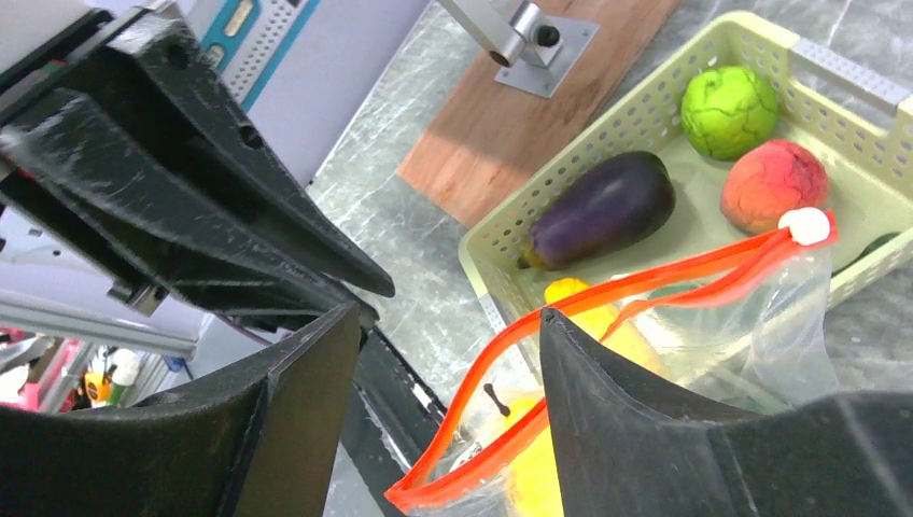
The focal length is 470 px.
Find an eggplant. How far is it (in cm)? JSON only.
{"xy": [609, 210], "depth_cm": 37.8}
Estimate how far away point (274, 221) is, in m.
0.179
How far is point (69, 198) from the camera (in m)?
0.138
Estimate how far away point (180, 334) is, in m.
0.829
